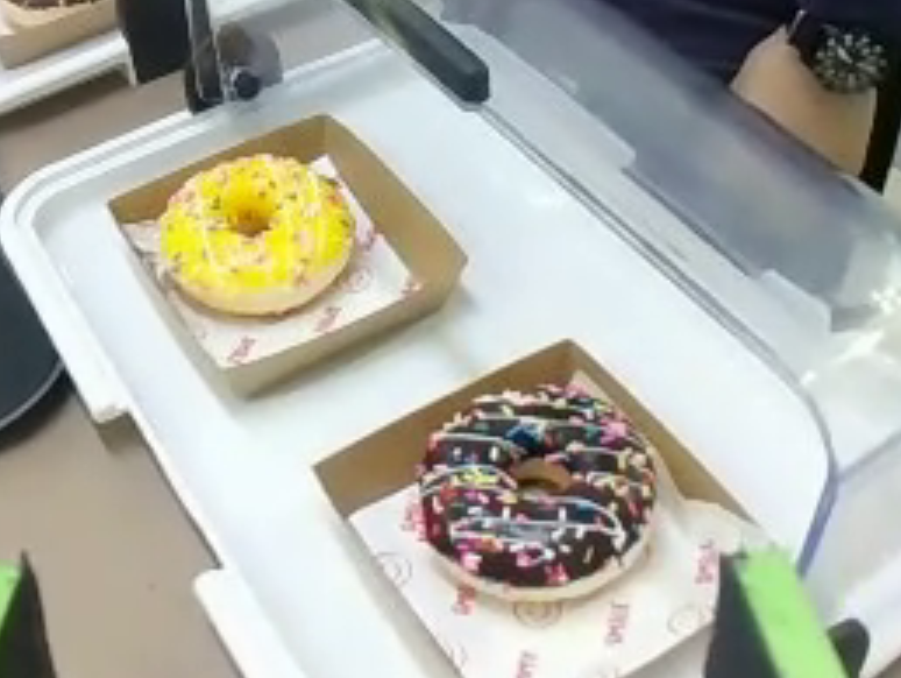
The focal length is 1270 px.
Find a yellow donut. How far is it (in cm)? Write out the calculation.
Pixel: (253, 235)
Edge pixels: (162, 235), (354, 235)
Apparent size = 354 - 162 = 192 px
True size ~ 8.8 cm
Depth = focal length * true size / apparent size = 1270 * 8.8 / 192 = 58.2 cm
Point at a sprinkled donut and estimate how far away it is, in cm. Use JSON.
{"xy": [543, 473], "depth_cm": 46.1}
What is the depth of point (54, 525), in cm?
52.4
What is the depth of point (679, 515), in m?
0.453
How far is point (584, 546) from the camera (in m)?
0.436
